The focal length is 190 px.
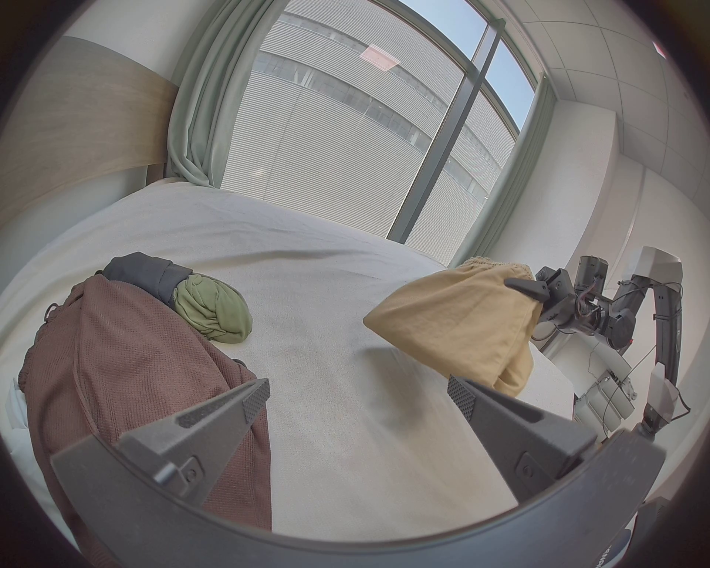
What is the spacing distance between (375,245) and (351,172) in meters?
0.548

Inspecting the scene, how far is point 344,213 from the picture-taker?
130.5cm

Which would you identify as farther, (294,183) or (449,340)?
(294,183)

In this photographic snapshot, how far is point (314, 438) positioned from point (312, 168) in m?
1.265

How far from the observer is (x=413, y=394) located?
291mm

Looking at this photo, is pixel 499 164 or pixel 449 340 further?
pixel 499 164

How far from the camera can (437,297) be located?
255 mm

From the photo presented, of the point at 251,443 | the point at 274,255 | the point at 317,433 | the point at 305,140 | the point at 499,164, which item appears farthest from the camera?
the point at 499,164

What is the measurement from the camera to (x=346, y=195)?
4.071 ft

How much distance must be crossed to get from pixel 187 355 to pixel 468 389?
0.254 meters

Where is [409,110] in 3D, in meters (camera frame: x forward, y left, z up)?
(1.013, -0.380, 1.207)

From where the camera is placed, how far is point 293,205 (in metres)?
1.140

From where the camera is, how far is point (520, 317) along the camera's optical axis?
0.180 metres

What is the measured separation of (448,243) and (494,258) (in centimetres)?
59.0

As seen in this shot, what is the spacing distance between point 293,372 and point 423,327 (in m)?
0.187

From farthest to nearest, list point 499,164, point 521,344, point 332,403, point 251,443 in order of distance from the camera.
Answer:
1. point 499,164
2. point 332,403
3. point 521,344
4. point 251,443

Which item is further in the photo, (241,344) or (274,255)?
(274,255)

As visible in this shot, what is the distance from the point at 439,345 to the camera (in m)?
0.204

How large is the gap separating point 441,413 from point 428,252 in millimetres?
1585

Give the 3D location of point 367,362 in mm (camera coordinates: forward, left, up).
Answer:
(317, -22, -135)

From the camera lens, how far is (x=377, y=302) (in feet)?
1.640

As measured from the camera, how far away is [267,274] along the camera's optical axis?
1.310 feet

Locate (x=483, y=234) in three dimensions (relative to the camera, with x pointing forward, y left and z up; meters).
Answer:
(1.613, -1.239, 0.483)
